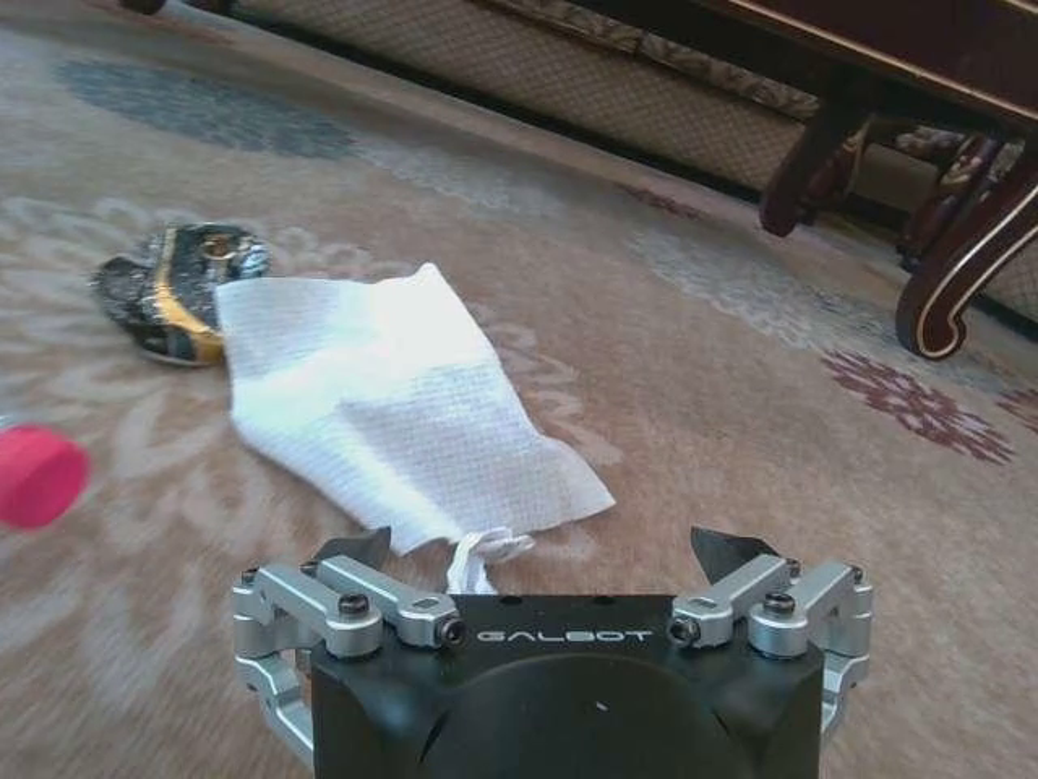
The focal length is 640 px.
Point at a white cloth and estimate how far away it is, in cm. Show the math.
Pixel: (391, 408)
Endpoints: (307, 479), (488, 339)
Size in pixels = sqrt((488 - 307)**2 + (479 - 339)**2) = 229 px
Physical size ~ 11.2 cm
Distance from the camera = focal length * physical size / size in pixels = 640 * 11.2 / 229 = 31.3 cm
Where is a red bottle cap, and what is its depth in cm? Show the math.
Pixel: (33, 477)
Endpoints: (45, 427), (45, 525)
Size in pixels = 525 - 427 = 98 px
Physical size ~ 3.2 cm
Distance from the camera = focal length * physical size / size in pixels = 640 * 3.2 / 98 = 20.9 cm
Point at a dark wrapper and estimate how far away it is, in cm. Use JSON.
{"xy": [171, 291], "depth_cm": 34.5}
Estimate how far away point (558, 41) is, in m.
1.711
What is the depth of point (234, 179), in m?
0.619
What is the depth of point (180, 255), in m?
0.362
